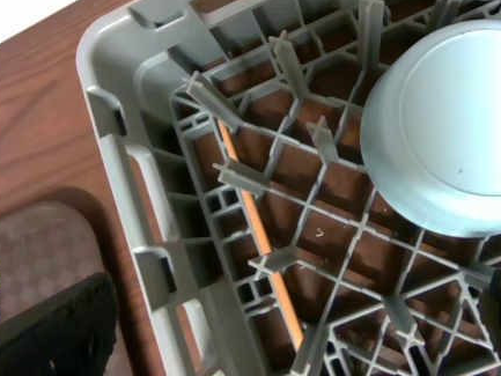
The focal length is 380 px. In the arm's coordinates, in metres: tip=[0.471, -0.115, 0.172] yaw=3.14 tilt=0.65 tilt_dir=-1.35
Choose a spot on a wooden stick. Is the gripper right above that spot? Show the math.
Wooden stick: pixel (255, 219)
Spot straight below the gripper: (335, 265)
Error right in the picture ≈ -0.053 m
Error up in the picture ≈ 0.032 m
Picture right, in the arm's axes = (cos(yaw), sin(yaw)) = (cos(3.14), sin(3.14)) = (-1.000, 0.002)
Picture up, in the arm's axes = (-sin(yaw), cos(yaw)) = (-0.002, -1.000)
Move = error right × picture right + error up × picture up = -0.053 × (-1.000, 0.002) + 0.032 × (-0.002, -1.000) = (0.053, -0.032) m
Goal = tip + move = (0.471, -0.115) + (0.053, -0.032) = (0.524, -0.147) m
Length of the move = √(0.053² + (-0.032)²) = 0.062 m
Lined up (within 0.02 m)? 0.062 ≥ 0.02, so no
